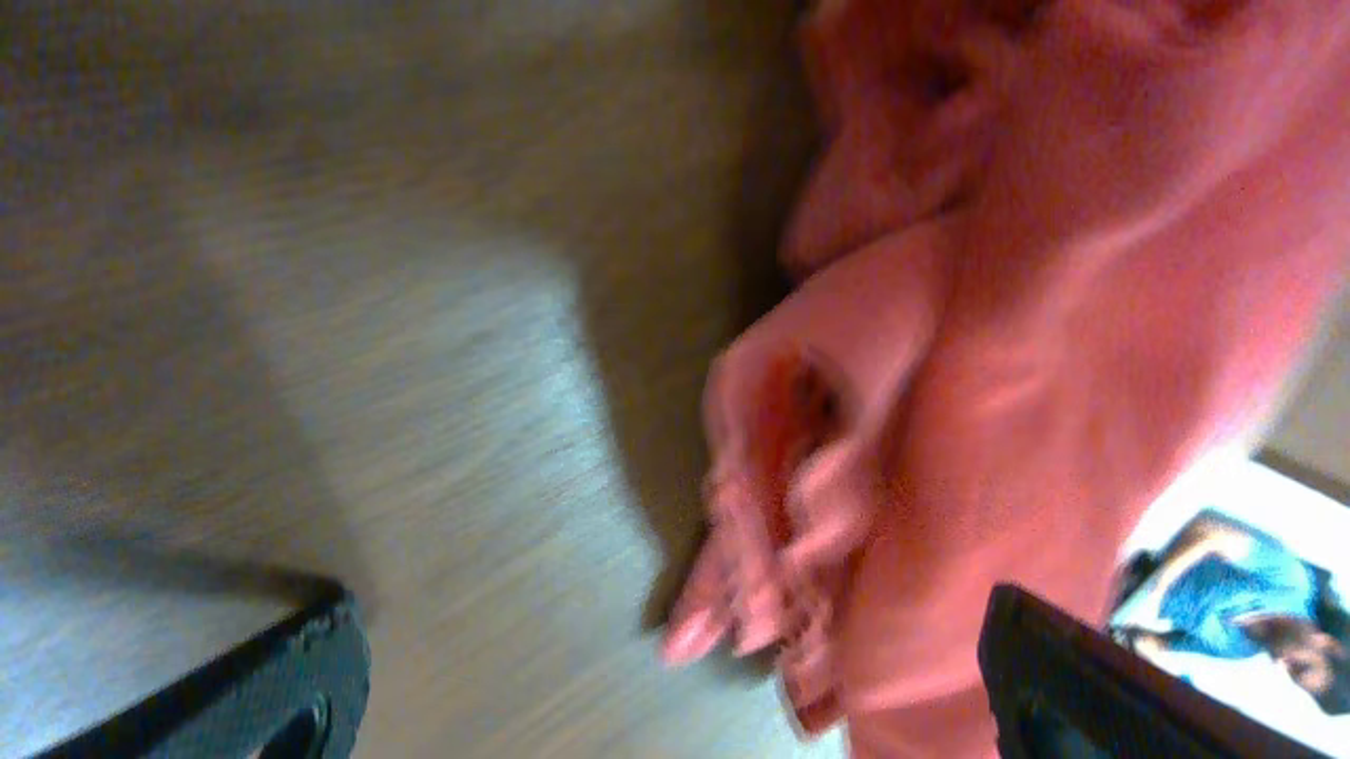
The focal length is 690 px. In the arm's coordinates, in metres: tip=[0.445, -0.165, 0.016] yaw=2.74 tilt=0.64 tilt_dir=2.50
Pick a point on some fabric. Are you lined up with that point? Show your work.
Fabric: at (1066, 243)
Going straight down, the gripper lands at: (573, 504)
Offset right in the image ≈ 0.065 m
Offset up in the image ≈ 0.043 m
Image right, in the arm's axes = (cos(yaw), sin(yaw)) = (cos(2.74), sin(2.74)) = (-0.920, 0.391)
Image up, in the arm's axes = (-sin(yaw), cos(yaw)) = (-0.391, -0.920)
Move = offset right · image right + offset up · image up = 0.065 · (-0.920, 0.391) + 0.043 · (-0.391, -0.920) = (-0.077, -0.014) m
New position = tip + move = (0.445, -0.165) + (-0.077, -0.014) = (0.368, -0.179) m
Length of the move = √((-0.077)² + (-0.014)²) = 0.078 m
Lined up (within 0.02 m)? 0.078 ≥ 0.02, so no
